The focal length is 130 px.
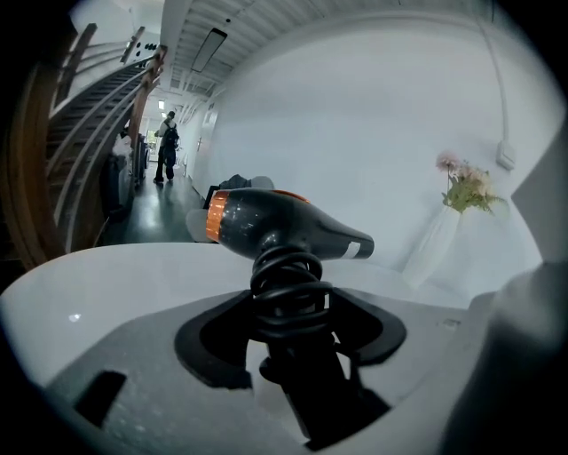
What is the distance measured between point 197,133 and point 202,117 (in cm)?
41.4

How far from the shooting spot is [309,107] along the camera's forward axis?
2.195 ft

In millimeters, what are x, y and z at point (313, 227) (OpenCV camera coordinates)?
(27, 2, 131)

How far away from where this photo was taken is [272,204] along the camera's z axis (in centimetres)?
12.4

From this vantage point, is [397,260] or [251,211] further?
[397,260]

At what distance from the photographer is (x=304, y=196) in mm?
760

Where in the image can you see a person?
(167, 146)

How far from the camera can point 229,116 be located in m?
1.377

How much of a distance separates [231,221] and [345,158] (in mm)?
659

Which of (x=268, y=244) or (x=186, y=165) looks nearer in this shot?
(x=268, y=244)

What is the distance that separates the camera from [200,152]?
225.0 centimetres

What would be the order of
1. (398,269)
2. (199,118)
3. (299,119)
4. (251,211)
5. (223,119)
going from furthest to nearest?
(199,118)
(223,119)
(299,119)
(398,269)
(251,211)

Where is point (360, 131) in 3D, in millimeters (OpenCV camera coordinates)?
(353, -448, 510)

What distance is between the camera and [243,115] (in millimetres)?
1155

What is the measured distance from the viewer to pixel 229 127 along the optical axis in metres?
1.366

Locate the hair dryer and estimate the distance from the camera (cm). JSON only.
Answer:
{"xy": [267, 223], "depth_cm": 12.1}

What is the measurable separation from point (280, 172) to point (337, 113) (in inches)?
19.83

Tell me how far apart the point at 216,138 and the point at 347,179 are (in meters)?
1.993

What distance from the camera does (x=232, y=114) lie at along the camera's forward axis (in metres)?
1.317
